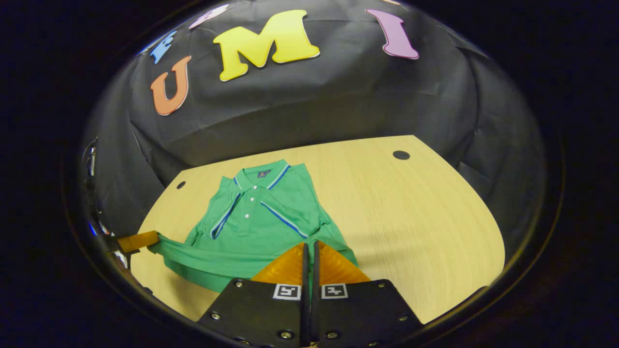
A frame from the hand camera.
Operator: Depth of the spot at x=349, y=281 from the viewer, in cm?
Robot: Approximately 7.7 cm
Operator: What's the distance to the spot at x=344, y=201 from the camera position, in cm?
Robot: Approximately 30.8 cm
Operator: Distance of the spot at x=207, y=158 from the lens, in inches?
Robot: Approximately 23.1 in
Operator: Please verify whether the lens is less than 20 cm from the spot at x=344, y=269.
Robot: Yep
